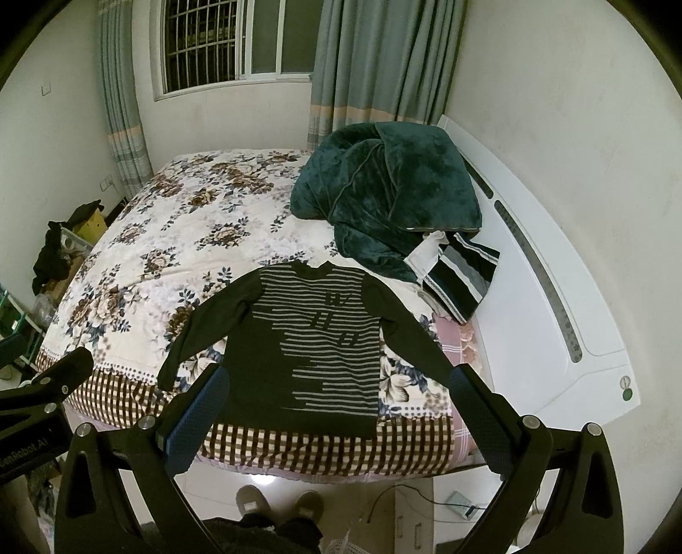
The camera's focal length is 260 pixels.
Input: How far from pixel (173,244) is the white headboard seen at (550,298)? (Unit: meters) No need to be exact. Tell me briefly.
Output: Going straight from the white headboard seen at (550,298) to pixel (173,244) covers 1.39 meters.
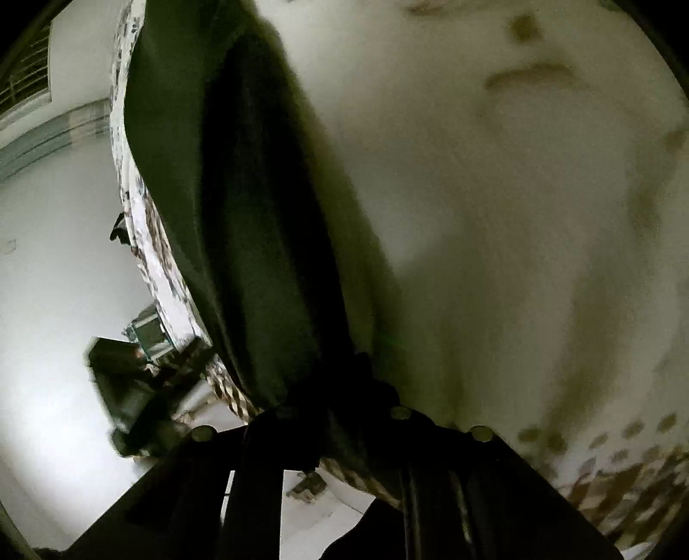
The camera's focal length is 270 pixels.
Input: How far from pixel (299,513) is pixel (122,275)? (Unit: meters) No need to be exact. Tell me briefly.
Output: Going straight from pixel (122,275) to pixel (299,513) covers 2.66 meters.
